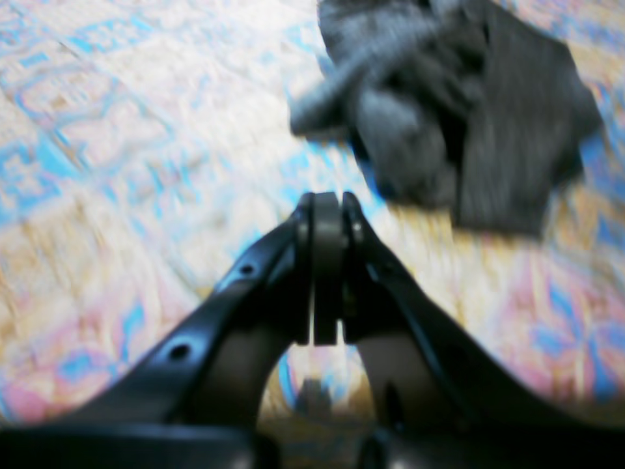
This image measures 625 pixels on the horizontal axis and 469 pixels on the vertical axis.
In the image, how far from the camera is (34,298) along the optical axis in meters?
0.224

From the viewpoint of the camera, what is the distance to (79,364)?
0.663 feet

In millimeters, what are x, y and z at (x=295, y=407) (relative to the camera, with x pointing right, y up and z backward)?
(-9, -94, -192)

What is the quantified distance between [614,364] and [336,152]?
244 millimetres

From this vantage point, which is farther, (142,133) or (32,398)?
(142,133)

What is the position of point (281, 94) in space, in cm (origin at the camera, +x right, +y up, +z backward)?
(-3.1, 14.3, -36.4)

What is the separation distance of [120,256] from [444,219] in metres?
0.232

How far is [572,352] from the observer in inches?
7.96

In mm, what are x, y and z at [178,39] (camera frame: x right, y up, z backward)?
(-157, 229, -423)

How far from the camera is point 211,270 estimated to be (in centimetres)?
23.9

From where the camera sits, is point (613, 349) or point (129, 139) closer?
point (613, 349)

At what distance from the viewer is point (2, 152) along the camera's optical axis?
1.023 ft

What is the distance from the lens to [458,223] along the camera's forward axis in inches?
10.15

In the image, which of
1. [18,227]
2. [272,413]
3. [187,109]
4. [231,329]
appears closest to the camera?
[231,329]

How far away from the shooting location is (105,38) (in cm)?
42.5

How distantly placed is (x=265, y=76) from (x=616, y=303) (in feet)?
1.202

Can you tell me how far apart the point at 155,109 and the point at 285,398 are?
0.972 feet

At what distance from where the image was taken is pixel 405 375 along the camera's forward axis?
70 mm

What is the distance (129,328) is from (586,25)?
59.3 cm

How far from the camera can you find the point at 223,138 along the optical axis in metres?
0.324

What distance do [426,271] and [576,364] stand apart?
101mm

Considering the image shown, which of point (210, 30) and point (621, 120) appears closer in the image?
point (621, 120)

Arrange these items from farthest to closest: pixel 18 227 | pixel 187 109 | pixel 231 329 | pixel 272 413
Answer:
pixel 187 109, pixel 18 227, pixel 272 413, pixel 231 329
